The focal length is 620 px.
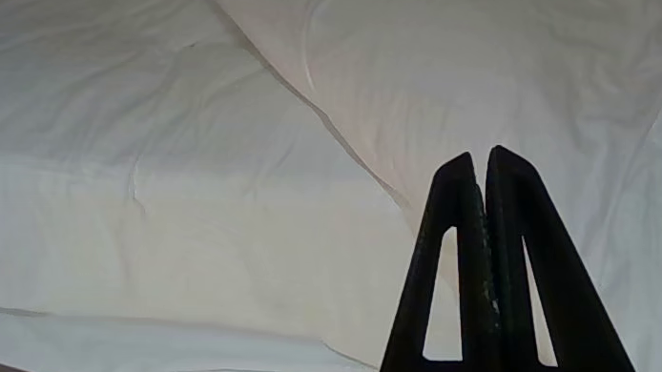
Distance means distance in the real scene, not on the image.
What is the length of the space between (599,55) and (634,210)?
15.5 centimetres

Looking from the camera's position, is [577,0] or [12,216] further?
[12,216]

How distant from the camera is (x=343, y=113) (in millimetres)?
467

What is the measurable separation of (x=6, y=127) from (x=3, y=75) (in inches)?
2.62

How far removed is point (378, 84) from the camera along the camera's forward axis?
449mm

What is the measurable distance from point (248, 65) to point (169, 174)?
0.125 m

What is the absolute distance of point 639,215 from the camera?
37.0 cm

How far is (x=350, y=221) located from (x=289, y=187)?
0.056 meters

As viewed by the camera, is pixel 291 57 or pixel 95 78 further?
pixel 95 78

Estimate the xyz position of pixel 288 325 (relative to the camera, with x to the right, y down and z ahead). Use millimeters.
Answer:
(-39, 134, 607)

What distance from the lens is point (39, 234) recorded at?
61.3 cm

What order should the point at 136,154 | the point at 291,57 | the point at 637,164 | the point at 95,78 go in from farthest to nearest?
the point at 95,78 > the point at 136,154 > the point at 291,57 > the point at 637,164

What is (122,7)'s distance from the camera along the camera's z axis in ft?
2.334

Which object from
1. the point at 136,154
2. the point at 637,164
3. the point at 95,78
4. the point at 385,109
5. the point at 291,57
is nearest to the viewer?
the point at 637,164

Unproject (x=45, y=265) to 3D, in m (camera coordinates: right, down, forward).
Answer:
(-0.270, 0.077, 0.640)

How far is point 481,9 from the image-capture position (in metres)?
0.476

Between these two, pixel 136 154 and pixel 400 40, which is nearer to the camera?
pixel 400 40

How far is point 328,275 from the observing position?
0.538 m

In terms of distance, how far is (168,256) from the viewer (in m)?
0.586

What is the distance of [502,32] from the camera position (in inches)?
17.86

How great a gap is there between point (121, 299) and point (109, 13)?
0.985ft

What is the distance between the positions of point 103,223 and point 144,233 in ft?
0.127

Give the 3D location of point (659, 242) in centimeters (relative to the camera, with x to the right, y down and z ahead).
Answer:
(20.4, 3.5, 35.9)
